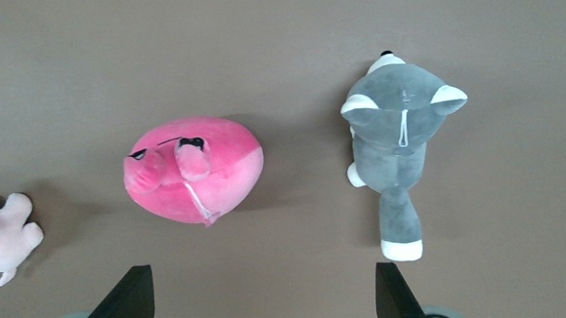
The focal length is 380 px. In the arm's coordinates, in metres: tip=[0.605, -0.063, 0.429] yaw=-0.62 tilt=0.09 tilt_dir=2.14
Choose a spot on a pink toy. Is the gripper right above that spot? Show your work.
Pink toy: pixel (193, 168)
Spot straight below the gripper: (302, 148)
Gap right in the image: about -0.112 m
Gap up in the image: about 0.001 m
Image right, in the arm's axes = (cos(yaw), sin(yaw)) = (cos(-0.62), sin(-0.62)) = (0.814, -0.581)
Image up, in the arm's axes = (-sin(yaw), cos(yaw)) = (0.581, 0.814)
Move = gap right * image right + gap up * image up = -0.112 * (0.814, -0.581) + 0.001 * (0.581, 0.814) = (-0.091, 0.066) m
Target = tip + move = (0.605, -0.063) + (-0.091, 0.066) = (0.514, 0.003) m
Length of the move = sqrt((-0.091)^2 + 0.066^2) = 0.112 m
Lined up (within 0.02 m)? 0.112 >= 0.02, so no
